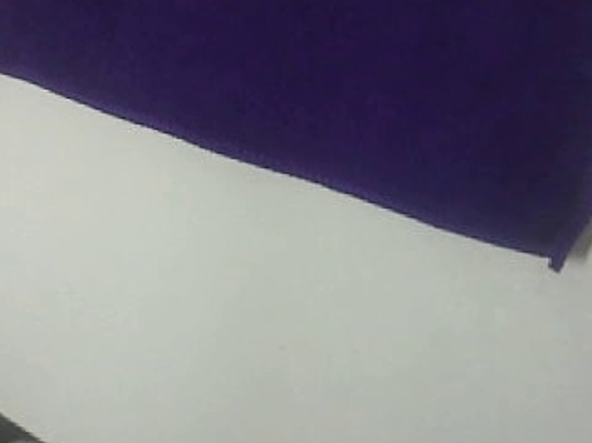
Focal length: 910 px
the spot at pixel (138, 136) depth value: 36.2 cm
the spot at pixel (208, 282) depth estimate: 34.9 cm
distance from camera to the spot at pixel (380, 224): 30.8 cm
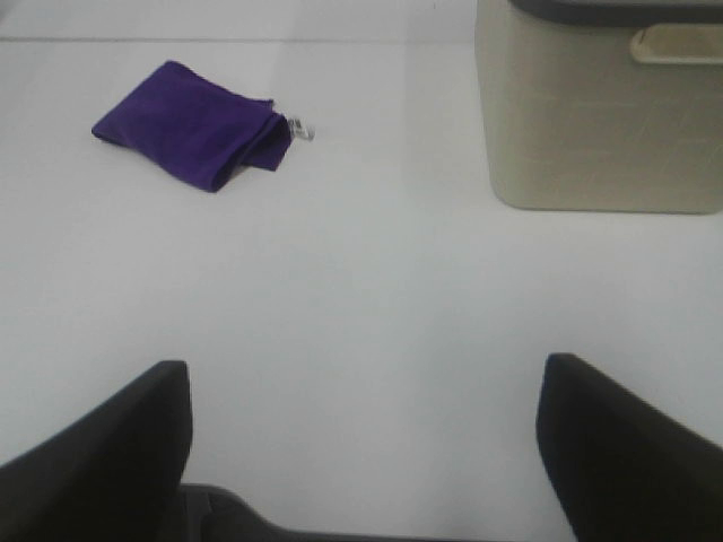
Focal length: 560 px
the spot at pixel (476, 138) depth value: 61.5 cm
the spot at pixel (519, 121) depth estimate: 46.6 cm
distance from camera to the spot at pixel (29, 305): 49.1 cm
